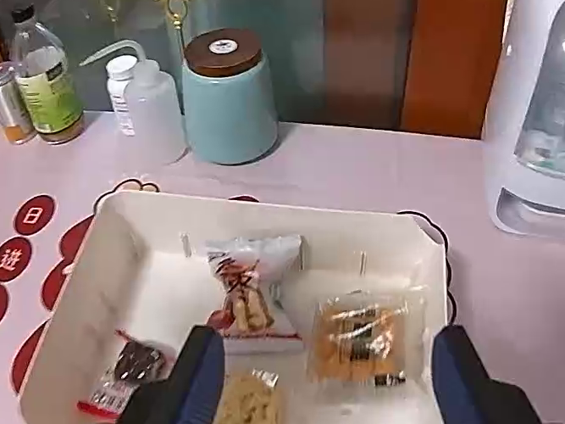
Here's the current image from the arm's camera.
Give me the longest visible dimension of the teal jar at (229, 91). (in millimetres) around 159 mm
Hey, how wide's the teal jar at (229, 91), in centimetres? Looks like 10.1 cm.
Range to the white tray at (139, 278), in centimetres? It's about 50.0 cm away.
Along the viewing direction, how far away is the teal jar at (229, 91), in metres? It's about 0.542 m away.
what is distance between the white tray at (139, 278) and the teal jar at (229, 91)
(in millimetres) Straight line: 219 mm.
